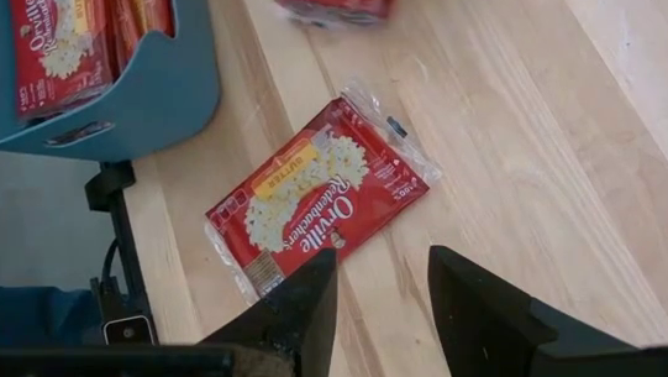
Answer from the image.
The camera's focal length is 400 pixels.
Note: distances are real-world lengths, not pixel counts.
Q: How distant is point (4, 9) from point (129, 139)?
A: 16.6 centimeters.
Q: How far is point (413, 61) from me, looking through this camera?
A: 32.3 centimeters.
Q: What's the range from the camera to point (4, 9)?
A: 35.7 centimeters.
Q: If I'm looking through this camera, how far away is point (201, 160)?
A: 37.1 centimeters.
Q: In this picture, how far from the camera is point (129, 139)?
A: 33.8 centimeters.
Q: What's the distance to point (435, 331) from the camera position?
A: 28.4 centimeters.
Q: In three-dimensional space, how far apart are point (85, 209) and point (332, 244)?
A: 150.8 centimeters.
